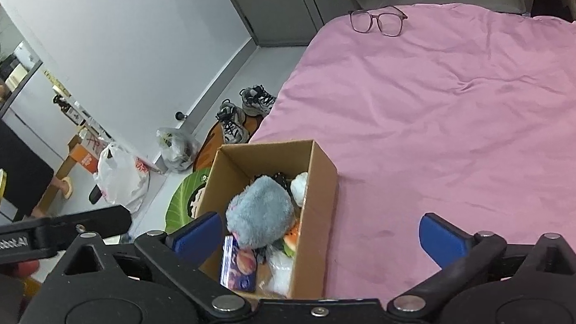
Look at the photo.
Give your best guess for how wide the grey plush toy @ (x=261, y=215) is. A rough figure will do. 9 cm or so.
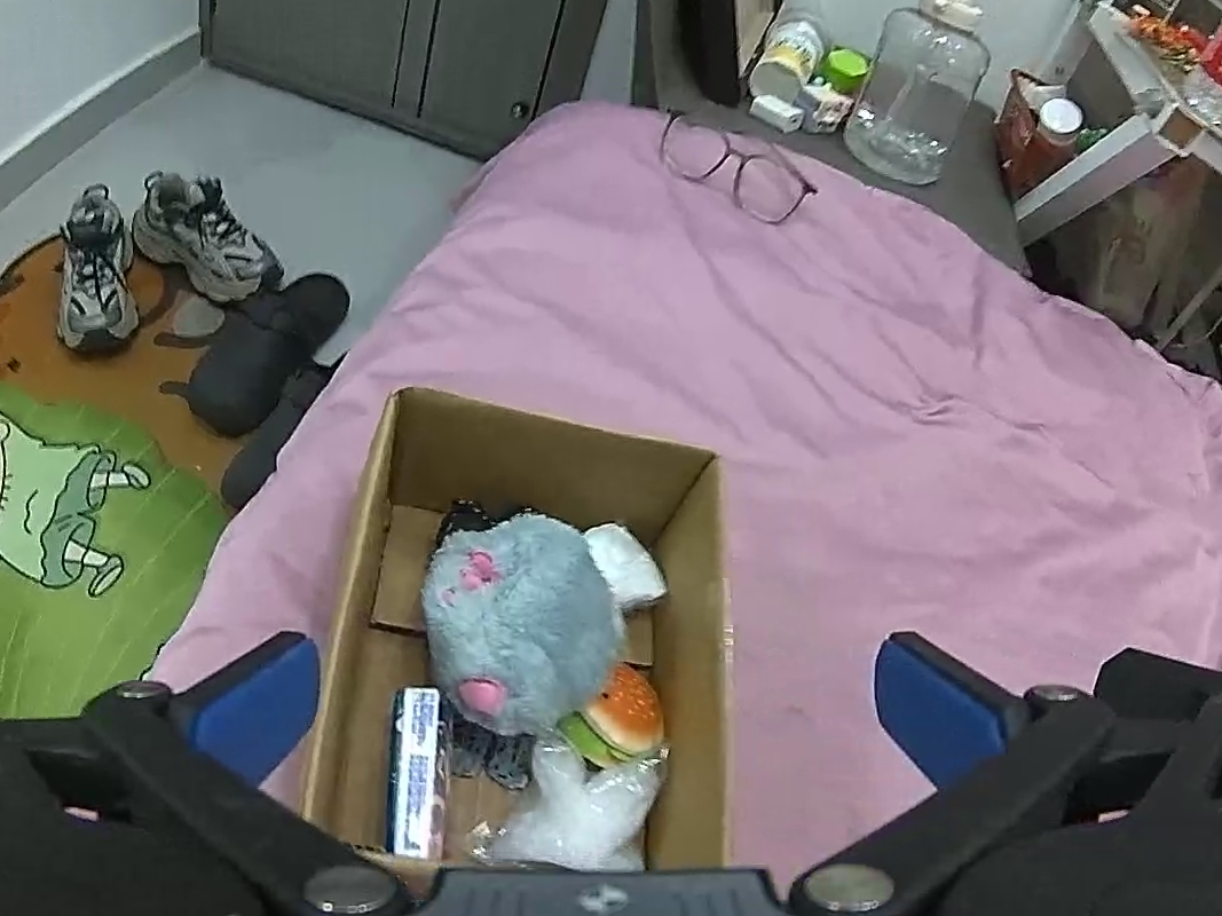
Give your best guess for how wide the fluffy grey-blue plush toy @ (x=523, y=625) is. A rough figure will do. 8 cm or so.
